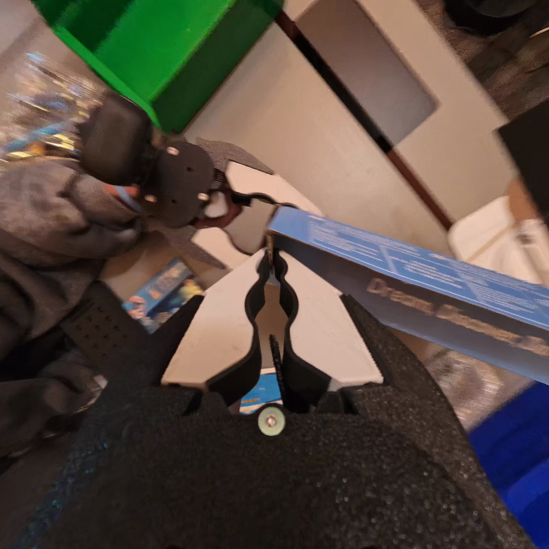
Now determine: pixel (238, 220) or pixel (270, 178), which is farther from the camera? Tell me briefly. Pixel (238, 220), by depth.
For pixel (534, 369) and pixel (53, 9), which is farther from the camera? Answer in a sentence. My answer is pixel (53, 9).
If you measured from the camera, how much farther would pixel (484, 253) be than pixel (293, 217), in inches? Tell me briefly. Around 9.5 inches, I think.
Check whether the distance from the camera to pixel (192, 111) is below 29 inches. Yes
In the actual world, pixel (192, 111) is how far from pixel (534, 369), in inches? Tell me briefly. Roughly 19.3 inches in a straight line.
